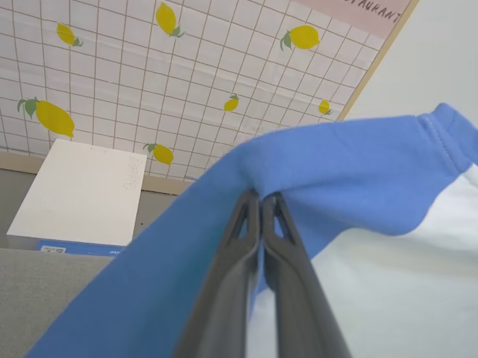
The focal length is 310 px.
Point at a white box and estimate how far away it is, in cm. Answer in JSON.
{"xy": [79, 192], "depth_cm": 65.7}
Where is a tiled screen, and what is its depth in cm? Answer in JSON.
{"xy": [34, 44], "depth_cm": 58.6}
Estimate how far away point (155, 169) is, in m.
0.841
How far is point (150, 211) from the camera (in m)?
0.855
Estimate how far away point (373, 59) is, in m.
0.695
